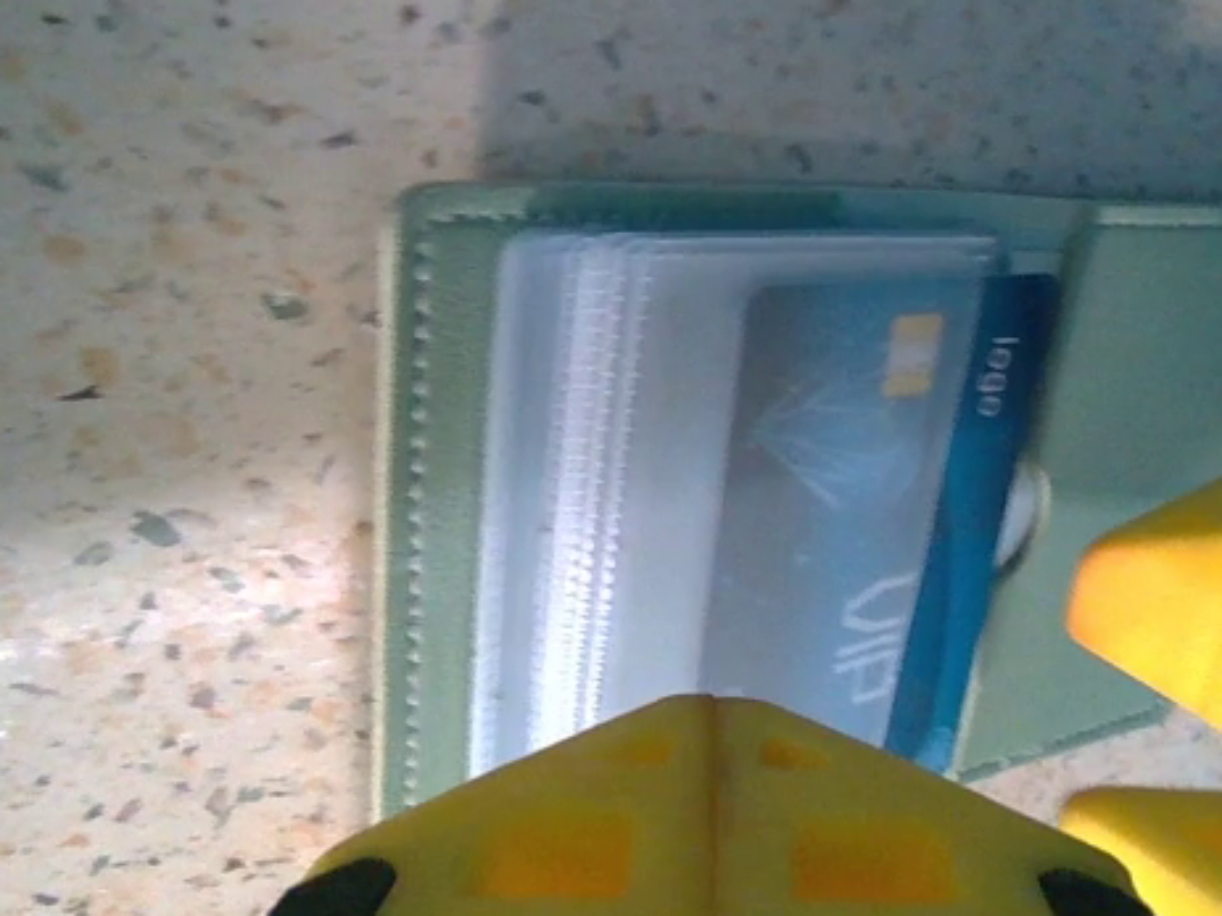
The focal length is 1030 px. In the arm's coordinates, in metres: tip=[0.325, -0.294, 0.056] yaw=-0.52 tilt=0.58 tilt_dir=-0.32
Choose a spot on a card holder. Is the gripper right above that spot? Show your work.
Card holder: pixel (1178, 289)
Spot straight below the gripper: (567, 595)
Gap right in the picture ≈ 0.110 m
Gap up in the picture ≈ 0.020 m
Picture right, in the arm's axes = (cos(yaw), sin(yaw)) = (cos(-0.52), sin(-0.52)) = (0.868, -0.497)
Picture up, in the arm's axes = (-sin(yaw), cos(yaw)) = (0.497, 0.868)
Move = gap right × picture right + gap up × picture up = 0.110 × (0.868, -0.497) + 0.020 × (0.497, 0.868) = (0.105, -0.037) m
Target = tip + move = (0.325, -0.294) + (0.105, -0.037) = (0.430, -0.331) m
Length of the move = √(0.105² + (-0.037)²) = 0.111 m
Lined up (within 0.02 m)? 0.111 ≥ 0.02, so no
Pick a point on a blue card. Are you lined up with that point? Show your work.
Blue card: pixel (1020, 302)
Spot straight below the gripper: (567, 595)
Gap right in the picture ≈ 0.073 m
Gap up in the picture ≈ 0.024 m
Picture right, in the arm's axes = (cos(yaw), sin(yaw)) = (cos(-0.52), sin(-0.52)) = (0.868, -0.497)
Picture up, in the arm's axes = (-sin(yaw), cos(yaw)) = (0.497, 0.868)
Move = gap right × picture right + gap up × picture up = 0.073 × (0.868, -0.497) + 0.024 × (0.497, 0.868) = (0.075, -0.015) m
Target = tip + move = (0.325, -0.294) + (0.075, -0.015) = (0.400, -0.309) m
Length of the move = √(0.075² + (-0.015)²) = 0.076 m
Lined up (within 0.02 m)? 0.076 ≥ 0.02, so no
